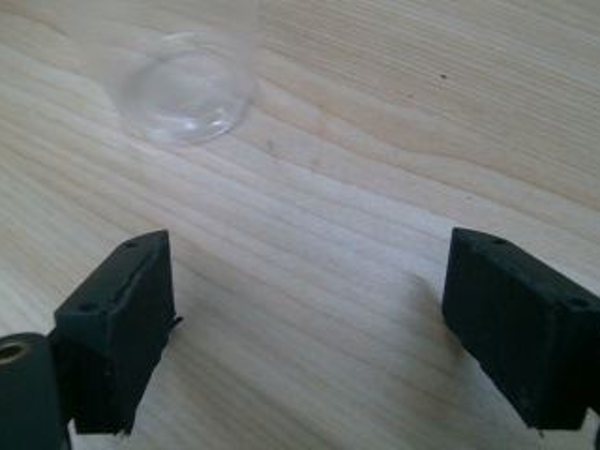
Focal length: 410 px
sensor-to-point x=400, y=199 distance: 12.3 cm.
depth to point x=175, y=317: 10.4 cm.
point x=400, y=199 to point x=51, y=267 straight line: 10.2 cm.
